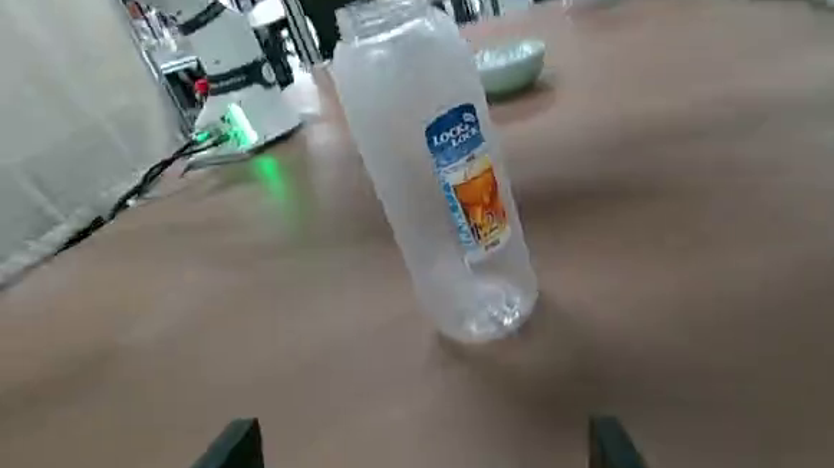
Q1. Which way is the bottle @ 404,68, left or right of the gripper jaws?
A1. Left.

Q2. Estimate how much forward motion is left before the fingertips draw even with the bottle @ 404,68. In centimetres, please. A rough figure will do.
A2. Roughly 18 cm.

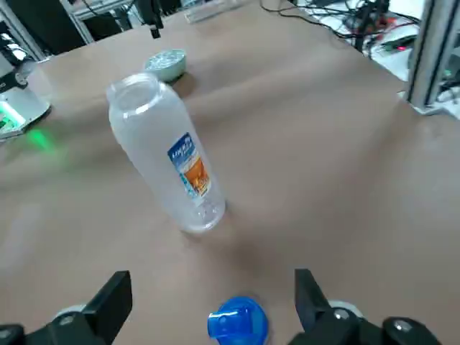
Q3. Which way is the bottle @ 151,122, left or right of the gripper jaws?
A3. Left.

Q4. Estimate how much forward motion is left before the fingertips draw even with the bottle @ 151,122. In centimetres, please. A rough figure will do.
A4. Roughly 15 cm.

